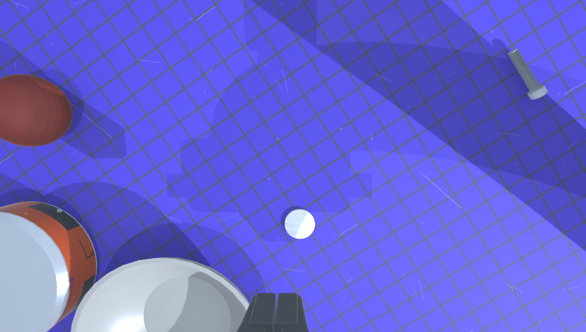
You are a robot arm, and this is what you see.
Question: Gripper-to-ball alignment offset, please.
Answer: Left by 137 millimeters / up by 94 millimeters.

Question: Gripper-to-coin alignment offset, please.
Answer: Right by 11 millimeters / up by 20 millimeters.

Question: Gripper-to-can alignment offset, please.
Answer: Left by 142 millimeters / up by 3 millimeters.

